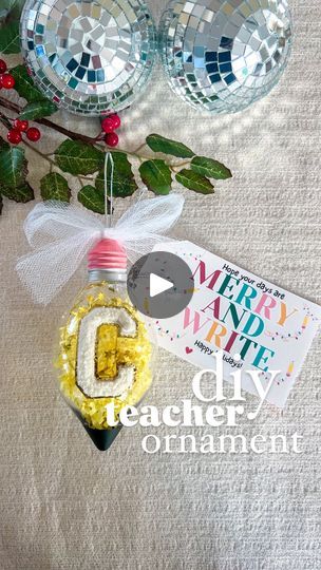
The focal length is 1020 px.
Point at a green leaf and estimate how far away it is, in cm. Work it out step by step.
Position in the image: (168, 147)
Endpoints: (146, 139), (194, 154)
Apparent span = sqrt((194 - 146)**2 + (154 - 139)**2) = 50 px
Real span ~ 3.3 cm
Depth = focal length * real span / apparent span = 1020 * 3.3 / 50 = 67.3 cm
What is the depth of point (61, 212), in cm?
65.9
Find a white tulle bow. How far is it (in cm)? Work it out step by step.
Position in the image: (79, 235)
Endpoints: (16, 267), (183, 204)
Apparent span = sqrt((183 - 16)**2 + (267 - 204)**2) = 178 px
Real span ~ 11.7 cm
Depth = focal length * real span / apparent span = 1020 * 11.7 / 178 = 67.0 cm
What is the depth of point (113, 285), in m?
0.64
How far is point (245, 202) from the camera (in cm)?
67.9
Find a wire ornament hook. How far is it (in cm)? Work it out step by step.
Position in the image: (111, 190)
Endpoints: (108, 227), (109, 152)
Apparent span = sqrt((109 - 108)**2 + (227 - 152)**2) = 75 px
Real span ~ 5.0 cm
Depth = focal length * real span / apparent span = 1020 * 5.0 / 75 = 68.0 cm
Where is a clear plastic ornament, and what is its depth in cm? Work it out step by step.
Position in the image: (104, 346)
Endpoints: (101, 450), (106, 239)
Apparent span = sqrt((106 - 101)**2 + (450 - 239)**2) = 211 px
Real span ~ 12.9 cm
Depth = focal length * real span / apparent span = 1020 * 12.9 / 211 = 62.4 cm
